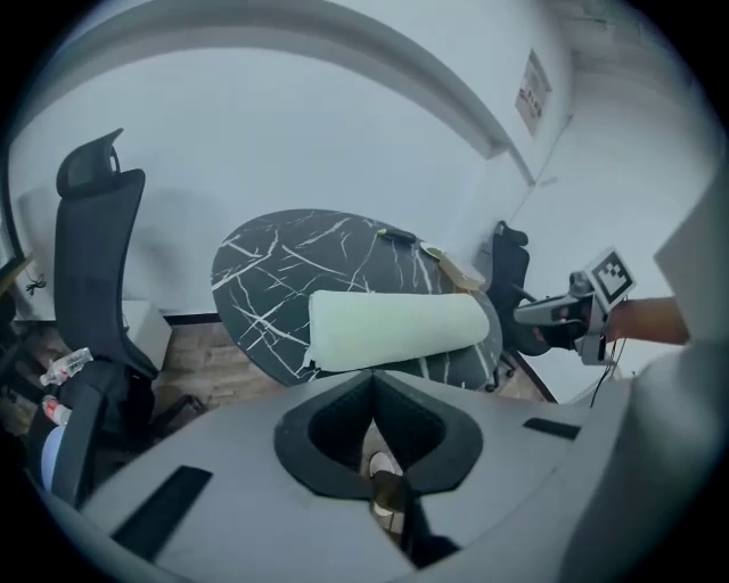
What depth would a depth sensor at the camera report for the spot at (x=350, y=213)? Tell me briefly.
Estimated at 30.4 inches.

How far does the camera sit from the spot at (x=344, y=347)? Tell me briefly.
Somewhere near 8.6 inches.

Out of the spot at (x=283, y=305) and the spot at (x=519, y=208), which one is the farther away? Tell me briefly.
The spot at (x=519, y=208), I'd say.

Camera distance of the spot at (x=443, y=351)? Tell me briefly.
About 10.5 inches.

